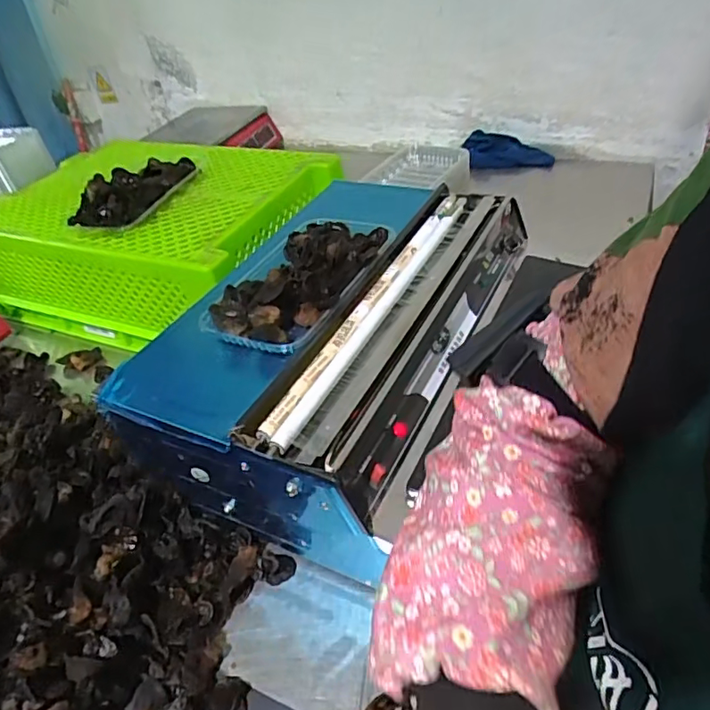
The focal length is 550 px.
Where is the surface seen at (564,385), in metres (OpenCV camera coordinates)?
(0.110, 0.016, 0.292)

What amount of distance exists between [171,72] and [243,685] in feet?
4.747

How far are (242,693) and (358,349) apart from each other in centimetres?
31.3

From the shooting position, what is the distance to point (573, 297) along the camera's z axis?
281 millimetres

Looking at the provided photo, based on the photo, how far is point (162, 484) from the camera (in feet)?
1.956

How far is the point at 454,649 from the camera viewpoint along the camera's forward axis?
21.9 centimetres

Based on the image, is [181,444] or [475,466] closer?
[475,466]

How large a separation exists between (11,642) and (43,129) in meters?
1.625

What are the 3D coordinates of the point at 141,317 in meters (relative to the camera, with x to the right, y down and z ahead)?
(-0.313, -0.056, 0.811)

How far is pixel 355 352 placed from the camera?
1.747 feet

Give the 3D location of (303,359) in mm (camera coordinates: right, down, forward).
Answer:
(-47, 4, 512)

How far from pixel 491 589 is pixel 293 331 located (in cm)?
35.6

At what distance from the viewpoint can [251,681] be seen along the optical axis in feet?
1.548

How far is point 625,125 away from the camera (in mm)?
1141

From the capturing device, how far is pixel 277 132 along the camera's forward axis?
1.531m

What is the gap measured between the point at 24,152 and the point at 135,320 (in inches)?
20.36

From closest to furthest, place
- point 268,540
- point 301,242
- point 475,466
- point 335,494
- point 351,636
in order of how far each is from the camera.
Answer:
1. point 475,466
2. point 335,494
3. point 351,636
4. point 268,540
5. point 301,242

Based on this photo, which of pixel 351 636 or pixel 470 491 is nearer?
pixel 470 491

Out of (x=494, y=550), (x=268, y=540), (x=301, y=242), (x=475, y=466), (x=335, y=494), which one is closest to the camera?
(x=494, y=550)

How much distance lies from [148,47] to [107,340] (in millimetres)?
913

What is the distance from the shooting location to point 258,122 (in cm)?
150.2

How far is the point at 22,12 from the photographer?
1387 mm
